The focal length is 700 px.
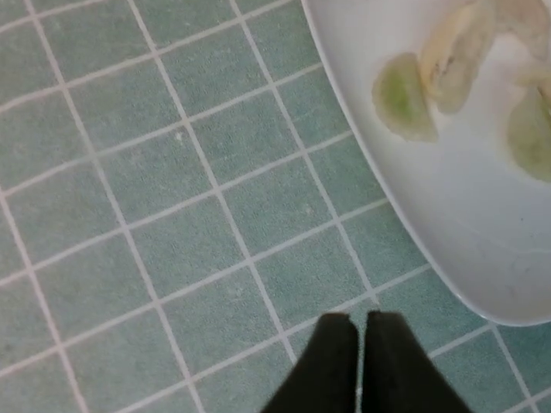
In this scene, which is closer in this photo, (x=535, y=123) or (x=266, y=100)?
(x=535, y=123)

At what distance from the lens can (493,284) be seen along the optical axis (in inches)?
12.97

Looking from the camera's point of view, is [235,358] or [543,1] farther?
[543,1]

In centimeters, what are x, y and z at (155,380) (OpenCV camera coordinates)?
(-5.5, 8.1, 33.6)

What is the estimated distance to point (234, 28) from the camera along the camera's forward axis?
1.217 feet

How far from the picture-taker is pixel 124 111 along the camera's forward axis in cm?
36.3

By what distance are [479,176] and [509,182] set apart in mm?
16

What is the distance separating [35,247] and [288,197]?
123 millimetres

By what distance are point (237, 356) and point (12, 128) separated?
0.158m

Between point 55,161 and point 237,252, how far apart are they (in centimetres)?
10.1

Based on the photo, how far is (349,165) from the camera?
1.162 feet

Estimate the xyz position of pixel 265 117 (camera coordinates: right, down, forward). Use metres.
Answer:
(-0.005, -0.046, 0.361)

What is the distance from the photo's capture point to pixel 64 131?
0.361m

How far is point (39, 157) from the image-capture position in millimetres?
358

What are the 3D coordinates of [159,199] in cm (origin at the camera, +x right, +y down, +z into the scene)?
(-5.7, -0.3, 35.3)

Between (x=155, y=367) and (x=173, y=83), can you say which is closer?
(x=155, y=367)

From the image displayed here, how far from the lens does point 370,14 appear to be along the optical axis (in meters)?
0.365

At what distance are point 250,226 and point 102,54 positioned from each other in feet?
0.388

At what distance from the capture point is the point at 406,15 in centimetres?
36.5

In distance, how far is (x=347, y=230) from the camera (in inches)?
13.69

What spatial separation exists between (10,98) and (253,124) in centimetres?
12.1
